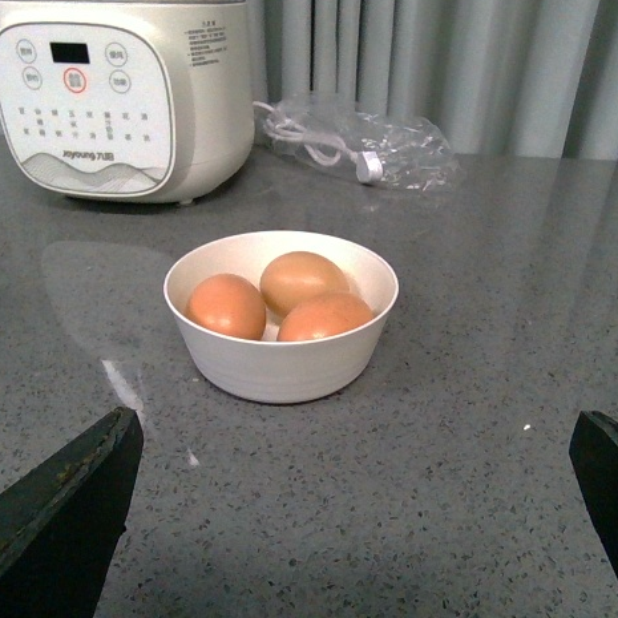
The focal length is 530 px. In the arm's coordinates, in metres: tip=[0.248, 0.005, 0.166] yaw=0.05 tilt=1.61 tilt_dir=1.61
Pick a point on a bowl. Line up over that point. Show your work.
Bowl: at (269, 371)
Where the gripper would land: below the picture
Offset right in the picture ≈ -0.024 m
Offset up in the picture ≈ 0.117 m
Picture right, in the arm's axes = (cos(yaw), sin(yaw)) = (cos(0.05), sin(0.05)) = (0.999, 0.050)
Picture up, in the arm's axes = (-sin(yaw), cos(yaw)) = (-0.050, 0.999)
Move = offset right * picture right + offset up * picture up = -0.024 * (0.999, 0.050) + 0.117 * (-0.050, 0.999) = (-0.030, 0.116) m
Goal = tip + move = (0.248, 0.005) + (-0.030, 0.116) = (0.218, 0.121) m
Length of the move = sqrt((-0.030)^2 + 0.116^2) = 0.120 m
Lined up already (within 0.02 m)? 0.120 >= 0.02, so no
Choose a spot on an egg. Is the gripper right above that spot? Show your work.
Egg: at (225, 305)
Where the gripper would land: below the picture
Offset right in the picture ≈ -0.047 m
Offset up in the picture ≈ 0.155 m
Picture right, in the arm's axes = (cos(yaw), sin(yaw)) = (cos(0.05), sin(0.05)) = (0.999, 0.050)
Picture up, in the arm's axes = (-sin(yaw), cos(yaw)) = (-0.050, 0.999)
Move = offset right * picture right + offset up * picture up = -0.047 * (0.999, 0.050) + 0.155 * (-0.050, 0.999) = (-0.055, 0.152) m
Goal = tip + move = (0.248, 0.005) + (-0.055, 0.152) = (0.193, 0.157) m
Length of the move = sqrt((-0.055)^2 + 0.152^2) = 0.162 m
Lined up (within 0.02 m)? 0.162 >= 0.02, so no
